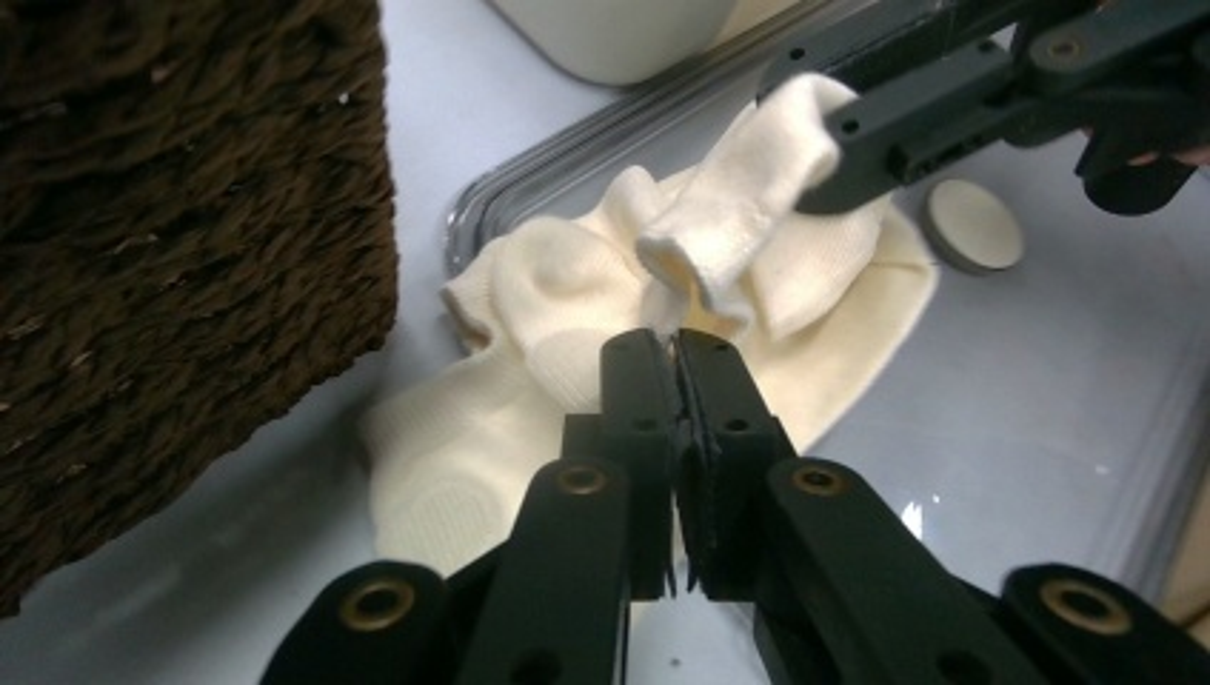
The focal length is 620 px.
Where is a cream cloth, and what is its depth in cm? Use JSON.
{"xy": [694, 252], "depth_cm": 9.8}
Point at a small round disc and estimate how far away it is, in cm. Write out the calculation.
Position in the image: (971, 229)
Endpoints: (934, 191), (1009, 265)
Span in pixels = sqrt((1009 - 934)**2 + (265 - 191)**2) = 105 px
Actual span ~ 3.4 cm
Distance = focal length * actual span / span in pixels = 620 * 3.4 / 105 = 20.1 cm
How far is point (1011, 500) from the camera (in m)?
0.172
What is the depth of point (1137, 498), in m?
0.185
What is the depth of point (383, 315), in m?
0.130
